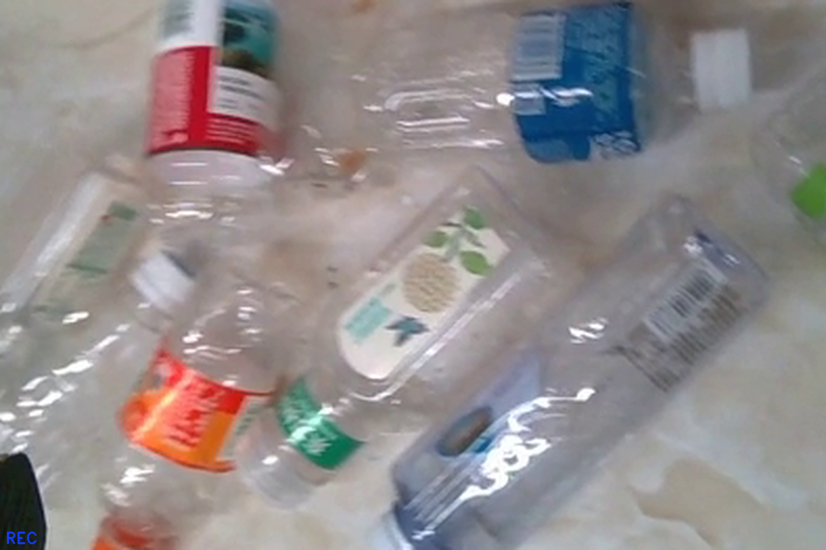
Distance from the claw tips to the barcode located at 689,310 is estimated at 8.1in.
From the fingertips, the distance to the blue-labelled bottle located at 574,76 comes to 9.3in.
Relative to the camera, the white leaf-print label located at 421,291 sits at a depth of 12.5in.
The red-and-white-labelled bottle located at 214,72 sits 13.0in from the gripper's fingertips.
